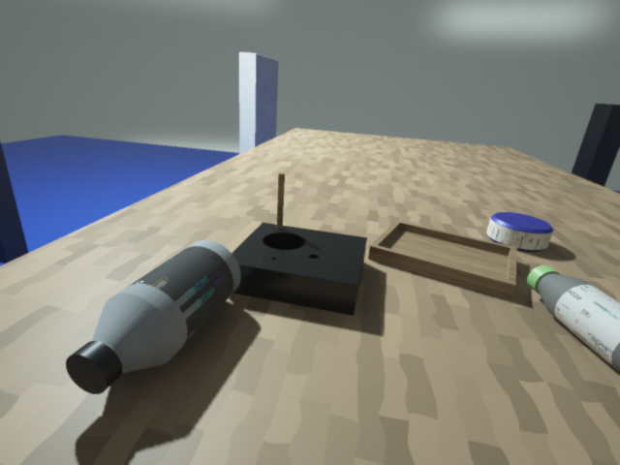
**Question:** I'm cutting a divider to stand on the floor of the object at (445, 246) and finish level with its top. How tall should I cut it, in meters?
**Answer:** About 0.012 m

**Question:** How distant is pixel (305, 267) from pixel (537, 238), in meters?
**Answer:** About 0.364 m

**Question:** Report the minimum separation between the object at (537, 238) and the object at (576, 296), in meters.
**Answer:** About 0.127 m

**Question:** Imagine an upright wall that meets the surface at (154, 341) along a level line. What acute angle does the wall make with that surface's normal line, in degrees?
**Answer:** About 78°

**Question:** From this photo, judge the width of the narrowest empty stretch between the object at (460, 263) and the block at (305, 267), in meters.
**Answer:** About 0.012 m

